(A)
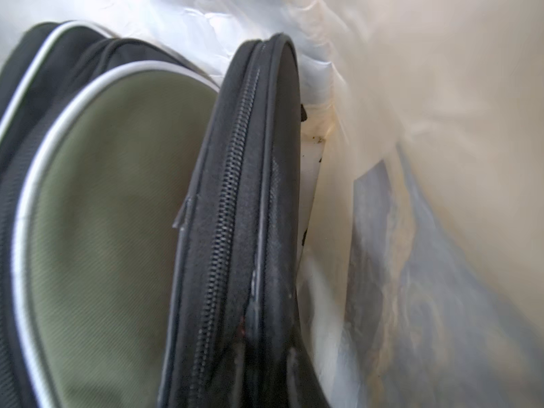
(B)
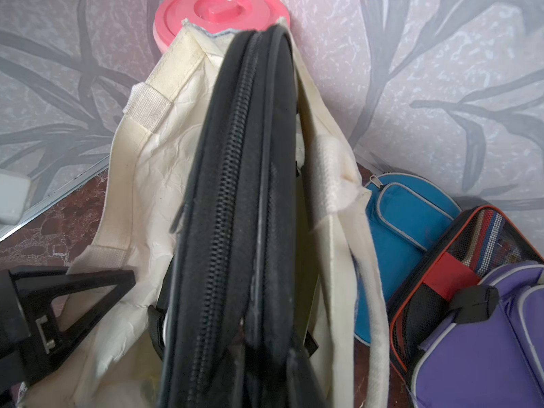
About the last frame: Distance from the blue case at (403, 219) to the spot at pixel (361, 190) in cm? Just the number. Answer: 32.4
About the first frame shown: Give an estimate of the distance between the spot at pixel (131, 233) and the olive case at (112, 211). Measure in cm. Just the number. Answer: 1.1
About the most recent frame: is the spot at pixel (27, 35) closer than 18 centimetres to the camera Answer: nope
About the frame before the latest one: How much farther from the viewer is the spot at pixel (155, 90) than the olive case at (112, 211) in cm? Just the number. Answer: 2.7
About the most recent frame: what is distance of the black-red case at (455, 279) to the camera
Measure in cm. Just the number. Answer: 32.0
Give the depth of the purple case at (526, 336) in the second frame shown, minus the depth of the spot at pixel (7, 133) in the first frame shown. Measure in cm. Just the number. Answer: 19.8
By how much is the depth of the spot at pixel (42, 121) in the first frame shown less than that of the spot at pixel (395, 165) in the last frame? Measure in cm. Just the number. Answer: 37.0
